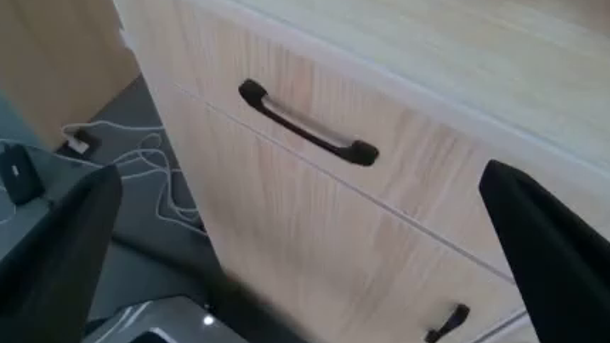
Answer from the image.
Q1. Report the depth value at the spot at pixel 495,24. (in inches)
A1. 12.8

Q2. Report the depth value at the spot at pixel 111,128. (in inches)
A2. 60.0

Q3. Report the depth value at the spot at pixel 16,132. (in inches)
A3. 58.1

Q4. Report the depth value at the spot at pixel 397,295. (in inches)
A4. 22.0

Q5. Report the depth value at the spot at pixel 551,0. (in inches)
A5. 13.1

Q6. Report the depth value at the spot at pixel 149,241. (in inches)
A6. 52.4

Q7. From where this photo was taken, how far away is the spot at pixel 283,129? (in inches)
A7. 15.3

